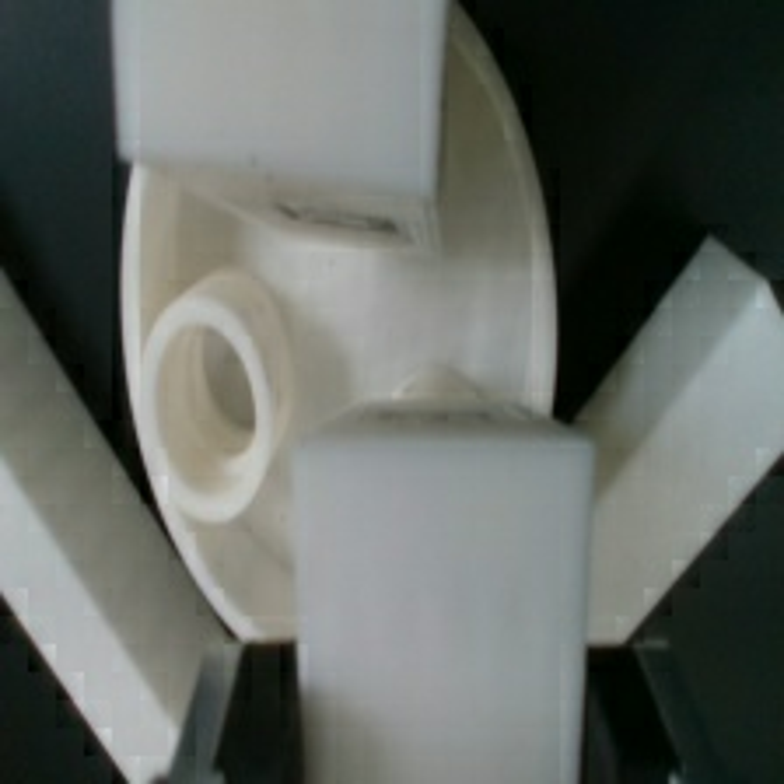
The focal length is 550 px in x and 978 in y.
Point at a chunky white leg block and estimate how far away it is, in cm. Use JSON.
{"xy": [442, 568], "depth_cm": 7.0}
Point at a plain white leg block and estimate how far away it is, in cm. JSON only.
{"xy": [691, 418], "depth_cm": 11.6}
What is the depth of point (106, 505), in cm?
16.7
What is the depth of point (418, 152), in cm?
6.3
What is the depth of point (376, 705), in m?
0.072
